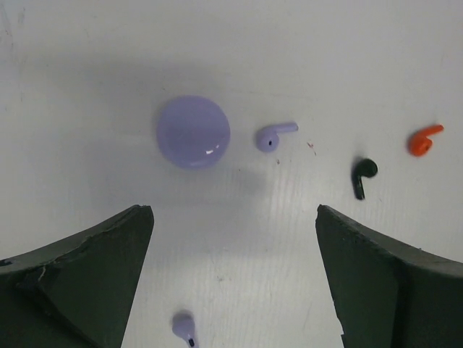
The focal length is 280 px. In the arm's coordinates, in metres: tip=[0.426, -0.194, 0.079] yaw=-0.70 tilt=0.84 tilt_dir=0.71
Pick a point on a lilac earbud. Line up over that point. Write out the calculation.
Lilac earbud: at (268, 139)
Spot straight below the gripper: (218, 197)
Offset right in the picture ≈ 0.032 m
Offset up in the picture ≈ 0.041 m
Picture right, in the arm's axes = (cos(yaw), sin(yaw)) = (cos(-0.70), sin(-0.70)) = (0.765, -0.644)
Picture up, in the arm's axes = (-sin(yaw), cos(yaw)) = (0.644, 0.765)
Move = offset right × picture right + offset up × picture up = 0.032 × (0.765, -0.644) + 0.041 × (0.644, 0.765) = (0.051, 0.011) m
Target = tip + move = (0.426, -0.194) + (0.051, 0.011) = (0.477, -0.183) m
Length of the move = √(0.051² + 0.011²) = 0.052 m
Lined up already (within 0.02 m)? 0.052 ≥ 0.02, so no
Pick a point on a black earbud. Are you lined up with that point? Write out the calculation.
Black earbud: at (365, 168)
Spot straight below the gripper: (218, 197)
Offset right in the picture ≈ 0.110 m
Offset up in the picture ≈ 0.022 m
Picture right, in the arm's axes = (cos(yaw), sin(yaw)) = (cos(-0.70), sin(-0.70)) = (0.765, -0.644)
Picture up, in the arm's axes = (-sin(yaw), cos(yaw)) = (0.644, 0.765)
Move = offset right × picture right + offset up × picture up = 0.110 × (0.765, -0.644) + 0.022 × (0.644, 0.765) = (0.098, -0.054) m
Target = tip + move = (0.426, -0.194) + (0.098, -0.054) = (0.524, -0.248) m
Length of the move = √(0.098² + (-0.054)²) = 0.112 m
Lined up (within 0.02 m)? 0.112 ≥ 0.02, so no
